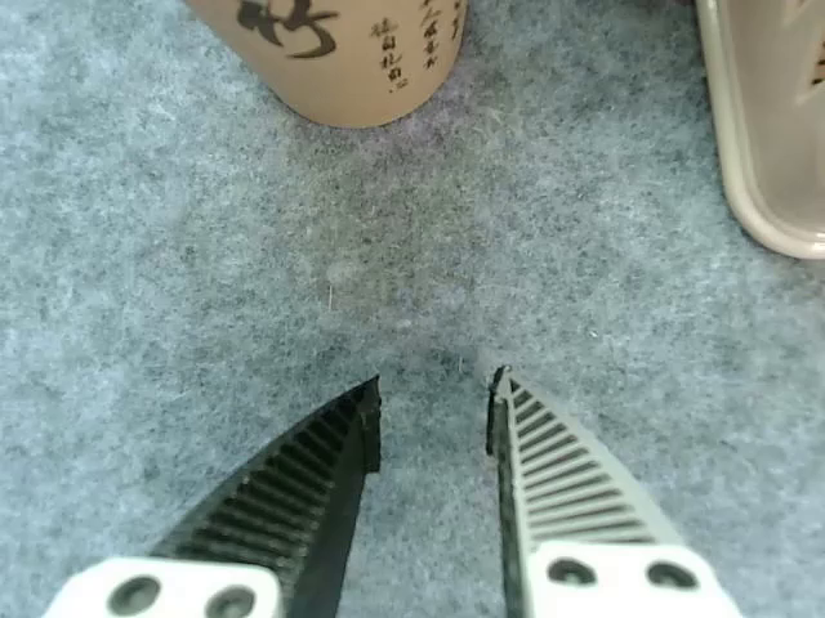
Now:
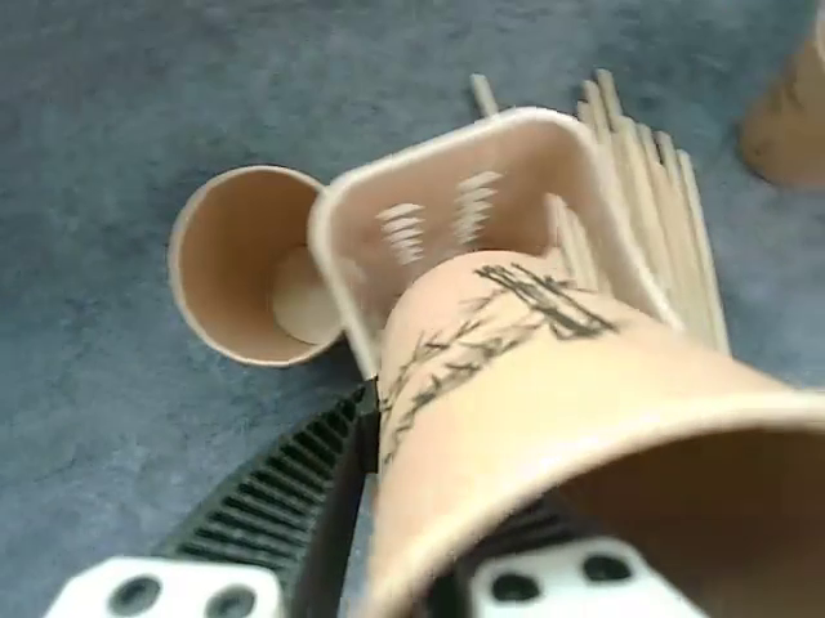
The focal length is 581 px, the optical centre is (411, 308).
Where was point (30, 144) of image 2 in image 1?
out of view
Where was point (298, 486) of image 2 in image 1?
on the gripper
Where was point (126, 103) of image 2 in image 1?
out of view
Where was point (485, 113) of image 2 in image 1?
out of view
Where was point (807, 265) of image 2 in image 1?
out of view
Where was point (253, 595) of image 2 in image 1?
on the gripper
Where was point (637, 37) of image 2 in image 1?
out of view
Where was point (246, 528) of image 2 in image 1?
on the gripper
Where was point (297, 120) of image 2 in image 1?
out of view
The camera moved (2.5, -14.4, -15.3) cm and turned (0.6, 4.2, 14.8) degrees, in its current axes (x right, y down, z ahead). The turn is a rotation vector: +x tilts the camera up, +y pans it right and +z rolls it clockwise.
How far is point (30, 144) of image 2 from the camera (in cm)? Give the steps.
Match in image 1: out of view, so can't triangulate
Depth ≈ 31.6 cm
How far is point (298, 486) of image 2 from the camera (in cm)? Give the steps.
Match in image 1: it moves with the camera, so can't triangulate
Depth ≈ 9.8 cm
